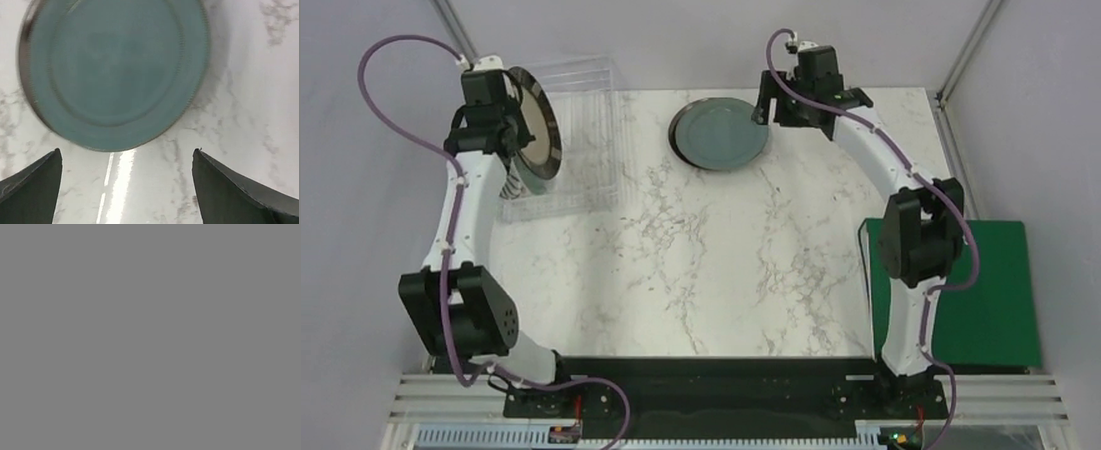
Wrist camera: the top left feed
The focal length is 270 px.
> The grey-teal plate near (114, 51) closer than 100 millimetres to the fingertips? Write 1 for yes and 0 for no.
0
